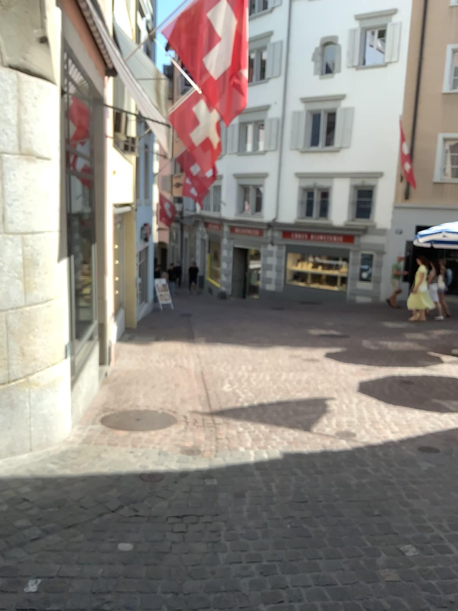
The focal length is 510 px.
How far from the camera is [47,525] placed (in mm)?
2805

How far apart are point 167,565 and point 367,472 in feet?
5.72

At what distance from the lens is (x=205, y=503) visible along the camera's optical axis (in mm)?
3156

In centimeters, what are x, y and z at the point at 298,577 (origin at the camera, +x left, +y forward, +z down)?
(-32, 242, 129)

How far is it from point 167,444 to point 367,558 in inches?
78.0

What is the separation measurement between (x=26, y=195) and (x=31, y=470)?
1.85 metres

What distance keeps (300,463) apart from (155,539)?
1.46m

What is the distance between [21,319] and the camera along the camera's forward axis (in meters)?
3.54

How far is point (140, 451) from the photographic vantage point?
3977mm

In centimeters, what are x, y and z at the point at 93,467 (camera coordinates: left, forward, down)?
(96, 359, 115)

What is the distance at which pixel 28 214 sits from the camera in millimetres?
3549

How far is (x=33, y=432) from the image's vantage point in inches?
147

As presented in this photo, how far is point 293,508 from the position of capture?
3.11m

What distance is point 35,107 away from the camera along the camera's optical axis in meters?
3.44

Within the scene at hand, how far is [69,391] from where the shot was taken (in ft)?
13.9

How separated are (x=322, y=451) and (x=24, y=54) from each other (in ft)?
11.6

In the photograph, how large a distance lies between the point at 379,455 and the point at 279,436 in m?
0.85

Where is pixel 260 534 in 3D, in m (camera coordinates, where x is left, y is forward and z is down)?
(-0.16, 2.80, 1.26)
